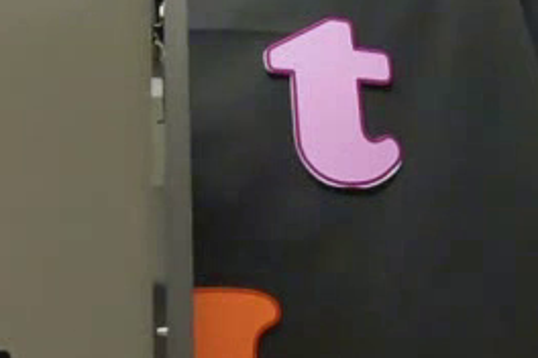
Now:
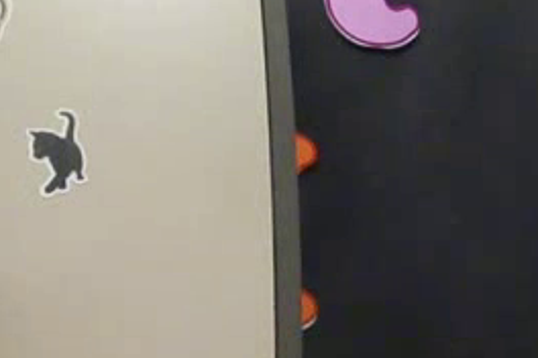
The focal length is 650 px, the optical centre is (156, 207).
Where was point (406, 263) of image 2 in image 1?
out of view
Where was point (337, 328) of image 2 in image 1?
out of view
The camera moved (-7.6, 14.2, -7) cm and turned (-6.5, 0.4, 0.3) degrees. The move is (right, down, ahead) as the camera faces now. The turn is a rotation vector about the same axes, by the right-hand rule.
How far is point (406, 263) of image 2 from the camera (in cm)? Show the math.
Same point in image 1: out of view, so can't triangulate
Depth by eye ≈ 84.5 cm
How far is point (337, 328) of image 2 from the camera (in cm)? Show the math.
Same point in image 1: out of view, so can't triangulate
Depth by eye ≈ 84.3 cm
